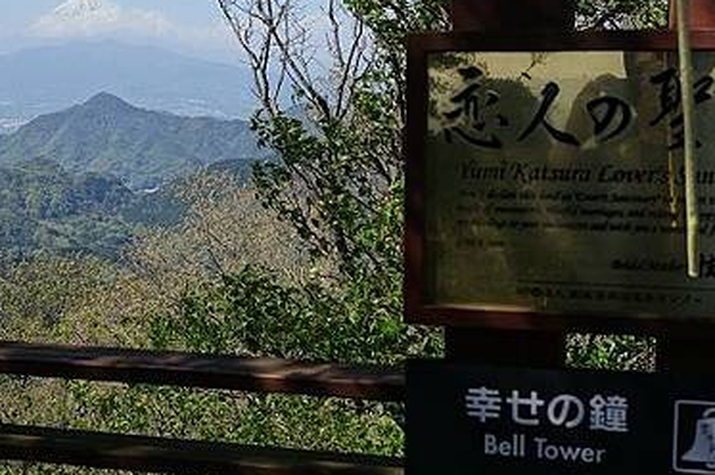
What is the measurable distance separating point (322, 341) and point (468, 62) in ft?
13.0

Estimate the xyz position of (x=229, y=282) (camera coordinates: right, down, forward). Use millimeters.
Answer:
(-663, 232, 5516)

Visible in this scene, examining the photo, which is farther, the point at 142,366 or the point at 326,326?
the point at 326,326

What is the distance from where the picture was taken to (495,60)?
140 cm

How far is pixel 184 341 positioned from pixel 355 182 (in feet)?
4.26

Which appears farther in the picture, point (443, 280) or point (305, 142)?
point (305, 142)

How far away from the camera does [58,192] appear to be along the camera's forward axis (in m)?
63.1

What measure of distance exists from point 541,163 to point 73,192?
65403 mm

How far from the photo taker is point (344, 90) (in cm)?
654

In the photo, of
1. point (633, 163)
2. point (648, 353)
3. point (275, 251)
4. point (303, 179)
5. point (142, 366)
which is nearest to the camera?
point (633, 163)

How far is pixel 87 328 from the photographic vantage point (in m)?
12.9

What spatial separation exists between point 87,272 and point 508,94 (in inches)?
886

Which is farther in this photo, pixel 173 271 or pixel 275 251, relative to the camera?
pixel 173 271

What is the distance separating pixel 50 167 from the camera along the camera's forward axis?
7195 centimetres

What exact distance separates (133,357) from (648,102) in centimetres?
86

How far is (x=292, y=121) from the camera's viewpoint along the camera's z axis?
6009 mm

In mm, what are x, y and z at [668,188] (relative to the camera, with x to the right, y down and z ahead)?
(390, -62, 1356)

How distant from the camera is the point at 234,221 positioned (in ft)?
54.8

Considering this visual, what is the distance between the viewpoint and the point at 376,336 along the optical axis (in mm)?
5195

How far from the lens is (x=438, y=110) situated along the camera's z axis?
1.43 m

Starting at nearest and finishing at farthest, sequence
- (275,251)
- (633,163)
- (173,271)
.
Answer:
1. (633,163)
2. (275,251)
3. (173,271)

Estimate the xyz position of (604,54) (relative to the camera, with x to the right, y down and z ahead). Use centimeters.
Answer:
(31, -23, 136)

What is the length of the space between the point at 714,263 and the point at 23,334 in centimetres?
1797
